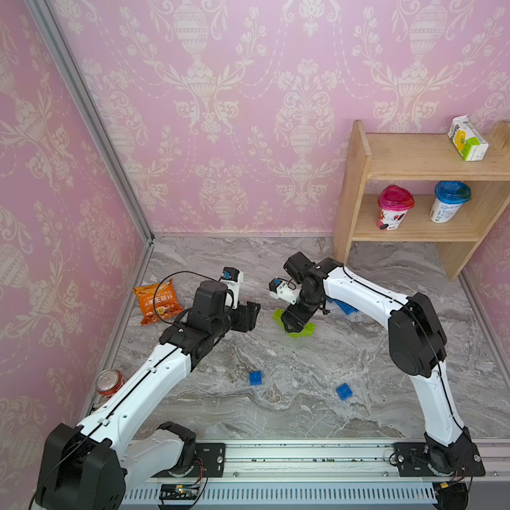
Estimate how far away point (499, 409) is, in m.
0.828
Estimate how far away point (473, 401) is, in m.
0.843
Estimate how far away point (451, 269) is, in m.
1.076
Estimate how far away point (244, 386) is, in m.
0.870
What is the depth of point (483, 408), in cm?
83.2
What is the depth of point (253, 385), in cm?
87.0
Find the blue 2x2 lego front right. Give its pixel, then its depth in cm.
(344, 392), 83.9 cm
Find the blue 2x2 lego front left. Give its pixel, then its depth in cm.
(256, 377), 86.8 cm
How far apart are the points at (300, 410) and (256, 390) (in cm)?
13.1
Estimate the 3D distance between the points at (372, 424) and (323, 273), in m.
0.429
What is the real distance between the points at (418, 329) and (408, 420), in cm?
36.3
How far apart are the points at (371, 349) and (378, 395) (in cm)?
12.9
